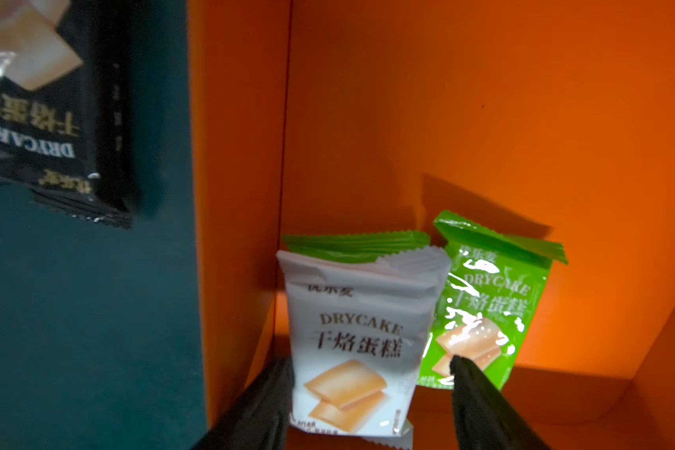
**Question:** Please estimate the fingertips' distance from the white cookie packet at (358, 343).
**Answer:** 0.7in

